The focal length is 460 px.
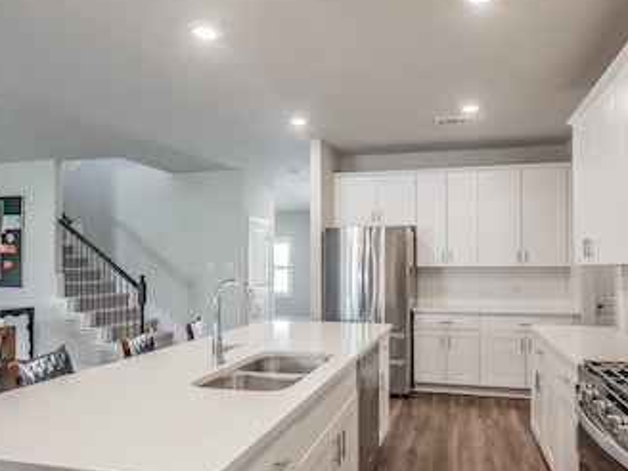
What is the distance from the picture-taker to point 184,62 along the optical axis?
3.26 metres

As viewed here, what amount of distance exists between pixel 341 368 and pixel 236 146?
12.8 ft

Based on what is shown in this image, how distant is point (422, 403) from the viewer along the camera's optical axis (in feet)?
13.9

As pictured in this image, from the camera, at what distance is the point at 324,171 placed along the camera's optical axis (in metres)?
5.05

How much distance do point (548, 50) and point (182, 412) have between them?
2.85m

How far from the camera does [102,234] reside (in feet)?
26.4

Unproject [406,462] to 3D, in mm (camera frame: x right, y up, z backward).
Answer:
(651, -1549, -2933)

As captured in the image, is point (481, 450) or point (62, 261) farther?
point (62, 261)

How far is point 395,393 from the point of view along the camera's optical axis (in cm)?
447

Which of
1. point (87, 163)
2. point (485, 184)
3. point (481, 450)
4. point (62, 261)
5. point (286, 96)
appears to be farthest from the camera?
point (87, 163)

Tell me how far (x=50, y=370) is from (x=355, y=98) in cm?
273

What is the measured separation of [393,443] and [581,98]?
309 centimetres

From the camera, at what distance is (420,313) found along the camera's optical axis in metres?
4.62

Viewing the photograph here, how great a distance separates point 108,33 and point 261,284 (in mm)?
4695

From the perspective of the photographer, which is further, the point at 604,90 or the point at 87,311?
the point at 87,311

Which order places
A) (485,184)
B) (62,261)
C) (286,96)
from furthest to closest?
(62,261) > (485,184) > (286,96)

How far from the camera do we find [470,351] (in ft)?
14.4

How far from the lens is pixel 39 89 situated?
3.97 metres

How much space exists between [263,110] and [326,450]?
3.07 meters

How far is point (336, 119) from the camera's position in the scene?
4.31m

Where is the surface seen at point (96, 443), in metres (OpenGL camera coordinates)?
(-0.54, -0.54, -1.24)

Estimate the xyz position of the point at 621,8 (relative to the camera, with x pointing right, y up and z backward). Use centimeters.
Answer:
(162, 118, -226)

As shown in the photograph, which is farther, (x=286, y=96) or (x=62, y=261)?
(x=62, y=261)
